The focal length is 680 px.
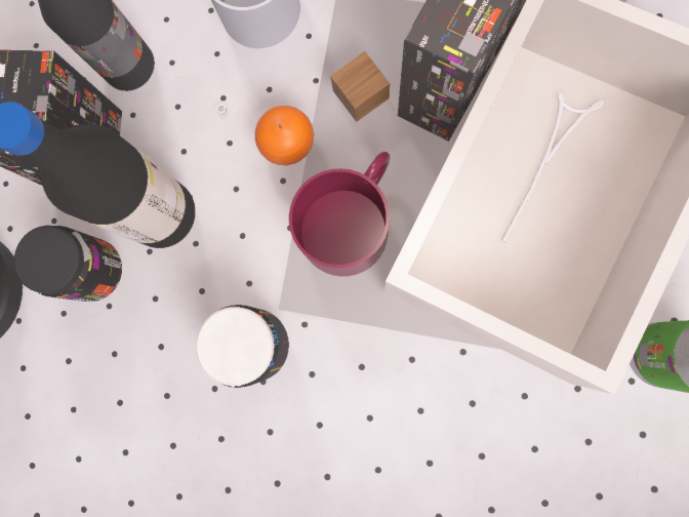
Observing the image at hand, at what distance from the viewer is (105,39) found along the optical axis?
616 millimetres

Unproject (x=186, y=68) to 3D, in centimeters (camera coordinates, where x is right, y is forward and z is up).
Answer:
(-17.3, 72.6, 20.7)

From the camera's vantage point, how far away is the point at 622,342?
1.810 feet

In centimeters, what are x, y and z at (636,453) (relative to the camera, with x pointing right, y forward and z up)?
(27.5, 65.8, -18.5)

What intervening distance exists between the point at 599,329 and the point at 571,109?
0.224 meters

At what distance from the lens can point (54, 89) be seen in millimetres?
572

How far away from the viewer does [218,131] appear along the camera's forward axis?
0.716 m

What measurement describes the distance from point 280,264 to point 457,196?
19.3 cm

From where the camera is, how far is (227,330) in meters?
0.590

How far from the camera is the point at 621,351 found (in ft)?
1.807

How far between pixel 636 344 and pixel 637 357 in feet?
0.344

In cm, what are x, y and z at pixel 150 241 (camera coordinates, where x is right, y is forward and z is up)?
(-19.2, 65.6, 1.7)

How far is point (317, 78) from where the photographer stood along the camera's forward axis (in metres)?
0.717

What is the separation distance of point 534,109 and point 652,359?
0.873 ft

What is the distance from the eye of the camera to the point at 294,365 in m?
0.683

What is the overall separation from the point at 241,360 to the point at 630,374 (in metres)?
0.373

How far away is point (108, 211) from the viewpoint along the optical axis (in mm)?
522
